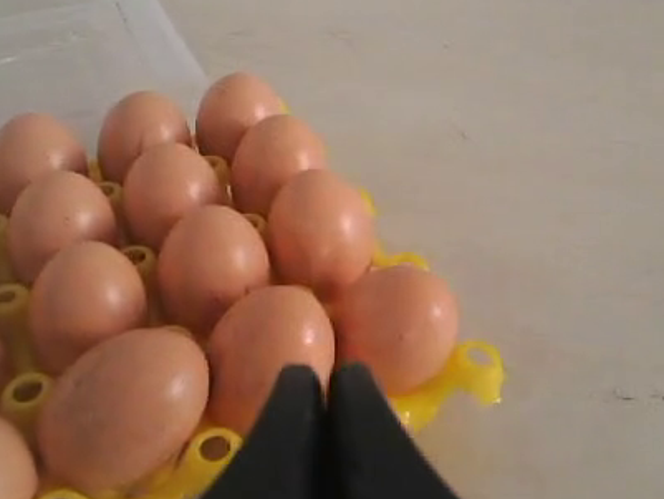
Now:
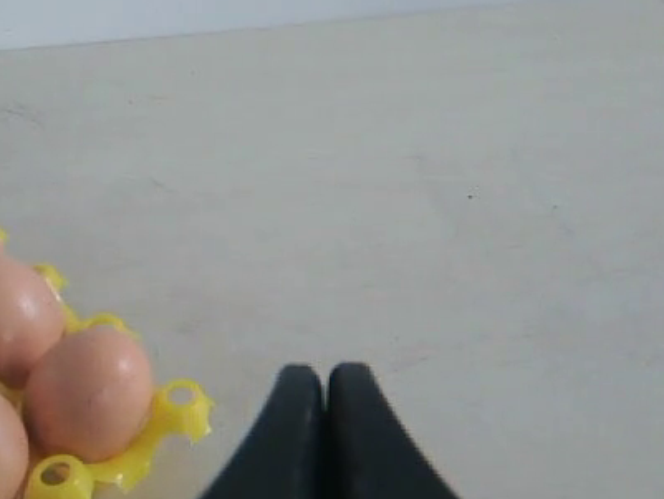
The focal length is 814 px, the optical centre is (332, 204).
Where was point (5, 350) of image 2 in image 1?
[320, 263]
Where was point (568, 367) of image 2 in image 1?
out of view
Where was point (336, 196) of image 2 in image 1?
[652, 190]
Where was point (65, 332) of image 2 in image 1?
[372, 261]
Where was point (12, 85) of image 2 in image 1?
[335, 8]
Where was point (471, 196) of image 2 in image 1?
out of view
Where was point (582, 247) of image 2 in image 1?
out of view
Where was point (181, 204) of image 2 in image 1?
[483, 160]
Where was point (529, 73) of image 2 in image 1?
out of view
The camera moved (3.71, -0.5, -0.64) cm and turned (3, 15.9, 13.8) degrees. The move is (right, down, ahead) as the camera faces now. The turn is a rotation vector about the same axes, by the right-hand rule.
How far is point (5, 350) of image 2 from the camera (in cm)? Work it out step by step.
Match in image 1: (320, 263)
Lens distortion: small
With the camera's turn undone = (320, 263) rotated by (-3, -15.9, -13.8) degrees = (109, 339)
Disparity in x = 109 - 5 = 104 px
Pixels from centre = 109 - 332 = -223 px
Depth = (focal length * move right - pixels from centre * move ahead) / disparity = (814 * 3.71 - (-223) * (-0.64)) / 104 = (3019.94 - 142.72) / 104 = 2877.22 / 104 = 27.7 cm
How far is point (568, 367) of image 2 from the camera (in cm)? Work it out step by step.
Match in image 1: out of view, so can't triangulate
Depth ≈ 33.6 cm
